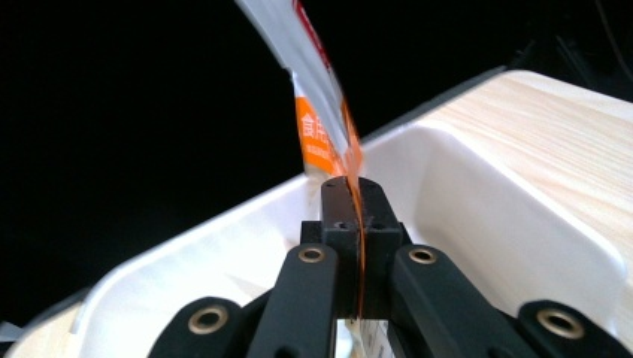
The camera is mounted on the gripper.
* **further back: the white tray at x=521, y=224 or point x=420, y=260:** the white tray at x=521, y=224
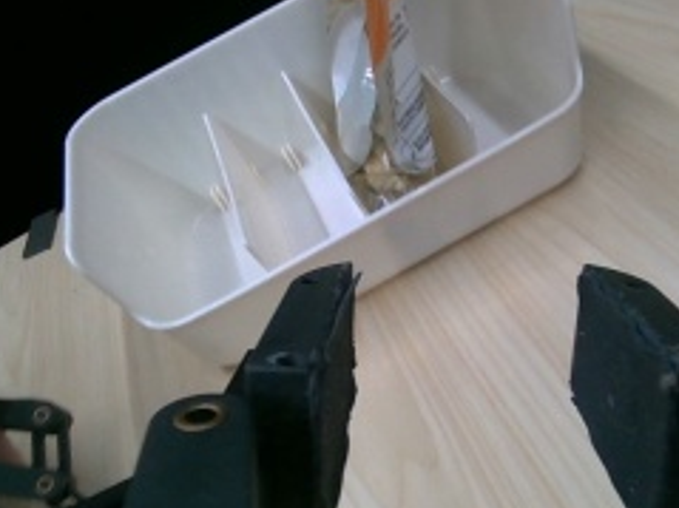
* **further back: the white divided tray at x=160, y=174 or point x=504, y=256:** the white divided tray at x=160, y=174
